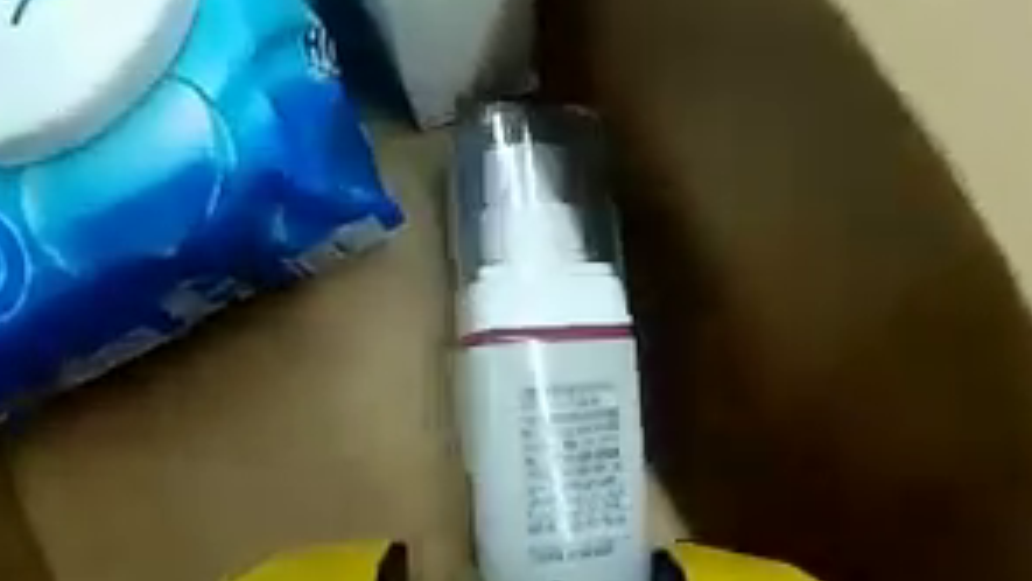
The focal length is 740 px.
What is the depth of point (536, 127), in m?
0.110
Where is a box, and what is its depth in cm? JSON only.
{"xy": [960, 323], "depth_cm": 6.5}
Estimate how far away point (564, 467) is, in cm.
9.6
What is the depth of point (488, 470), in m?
0.097
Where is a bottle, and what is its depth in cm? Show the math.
Position in the image: (547, 351)
Edge pixels: (466, 454), (640, 440)
Span in the image = √((640 − 466)² + (454 − 440)²) = 175 px
Real span ≈ 2.4 cm
Distance from the camera = focal length × real span / span in the image = 740 × 2.4 / 175 = 10.1 cm
